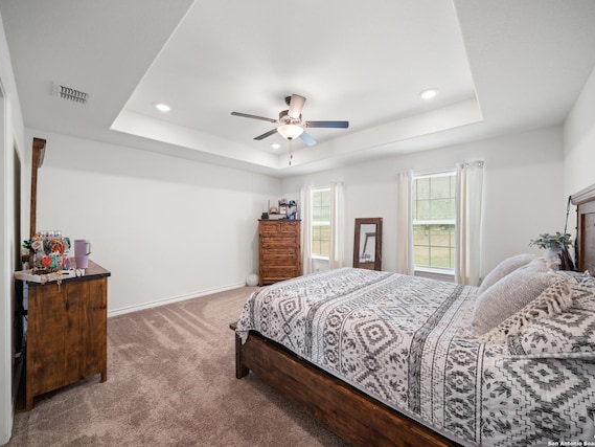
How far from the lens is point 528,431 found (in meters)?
0.86

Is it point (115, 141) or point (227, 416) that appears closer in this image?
point (227, 416)

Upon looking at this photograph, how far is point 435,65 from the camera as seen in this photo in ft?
6.84

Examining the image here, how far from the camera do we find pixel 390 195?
397cm

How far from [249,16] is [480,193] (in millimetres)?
3202

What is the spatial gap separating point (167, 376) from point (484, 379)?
220 cm

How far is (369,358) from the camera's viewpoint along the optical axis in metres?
1.26

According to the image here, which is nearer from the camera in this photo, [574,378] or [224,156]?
[574,378]

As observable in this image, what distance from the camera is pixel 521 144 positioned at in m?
2.87

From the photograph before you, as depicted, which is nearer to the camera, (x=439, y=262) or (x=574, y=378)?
(x=574, y=378)

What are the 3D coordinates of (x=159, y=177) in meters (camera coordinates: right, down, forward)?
(-2.12, -0.71, 3.84)

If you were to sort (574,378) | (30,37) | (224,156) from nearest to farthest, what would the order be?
1. (574,378)
2. (30,37)
3. (224,156)

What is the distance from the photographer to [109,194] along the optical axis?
11.2 ft

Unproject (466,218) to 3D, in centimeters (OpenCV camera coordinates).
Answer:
(222, -7, 316)

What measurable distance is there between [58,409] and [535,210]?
4.76 m

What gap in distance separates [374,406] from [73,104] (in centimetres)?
339

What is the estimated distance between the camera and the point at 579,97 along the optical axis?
1988 millimetres

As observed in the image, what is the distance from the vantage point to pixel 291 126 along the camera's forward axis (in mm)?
2671

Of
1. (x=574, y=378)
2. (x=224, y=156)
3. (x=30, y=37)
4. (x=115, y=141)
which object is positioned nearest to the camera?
(x=574, y=378)

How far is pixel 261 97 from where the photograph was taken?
2669 mm

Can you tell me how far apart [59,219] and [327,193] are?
4.05m

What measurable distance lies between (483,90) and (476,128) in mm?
920

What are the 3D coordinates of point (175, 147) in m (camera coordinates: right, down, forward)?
(-1.73, -1.09, 3.53)
